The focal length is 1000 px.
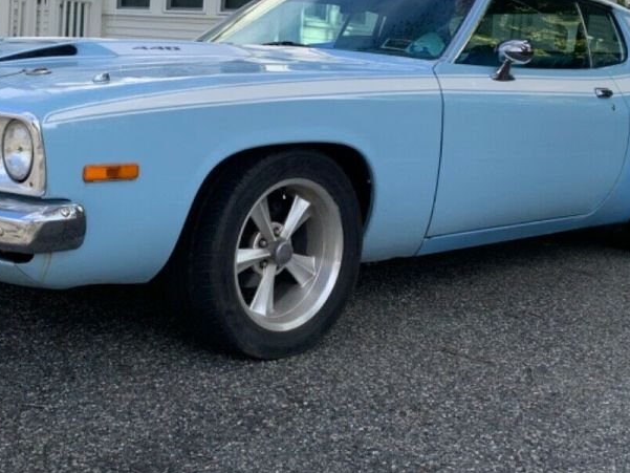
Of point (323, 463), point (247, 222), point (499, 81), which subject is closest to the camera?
point (323, 463)

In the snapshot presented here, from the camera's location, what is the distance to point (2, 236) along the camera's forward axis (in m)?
2.95

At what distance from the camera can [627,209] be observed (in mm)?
5433

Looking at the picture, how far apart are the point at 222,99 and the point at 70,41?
106cm

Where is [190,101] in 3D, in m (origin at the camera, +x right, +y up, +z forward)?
(-0.41, 0.44, 3.24)

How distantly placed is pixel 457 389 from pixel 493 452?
0.52 metres

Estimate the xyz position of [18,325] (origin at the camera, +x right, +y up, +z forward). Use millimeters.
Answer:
(-1172, -350, 3950)

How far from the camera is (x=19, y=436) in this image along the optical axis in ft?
9.67

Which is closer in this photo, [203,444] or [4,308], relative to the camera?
[203,444]

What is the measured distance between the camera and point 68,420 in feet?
10.1

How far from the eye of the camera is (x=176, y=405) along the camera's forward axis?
323 cm

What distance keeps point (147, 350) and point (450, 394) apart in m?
1.12

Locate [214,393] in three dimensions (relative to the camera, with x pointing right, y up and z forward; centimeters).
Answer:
(-33, -52, 334)

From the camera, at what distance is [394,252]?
4123mm

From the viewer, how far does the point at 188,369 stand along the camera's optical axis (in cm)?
355

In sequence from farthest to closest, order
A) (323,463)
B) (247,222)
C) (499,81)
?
(499,81) → (247,222) → (323,463)

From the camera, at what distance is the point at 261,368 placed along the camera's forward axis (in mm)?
3598

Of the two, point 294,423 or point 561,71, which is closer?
point 294,423

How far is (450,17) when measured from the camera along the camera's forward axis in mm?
4471

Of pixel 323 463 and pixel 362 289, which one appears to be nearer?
pixel 323 463

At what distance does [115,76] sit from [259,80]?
0.51 meters

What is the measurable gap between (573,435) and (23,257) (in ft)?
5.87

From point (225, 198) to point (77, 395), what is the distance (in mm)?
807
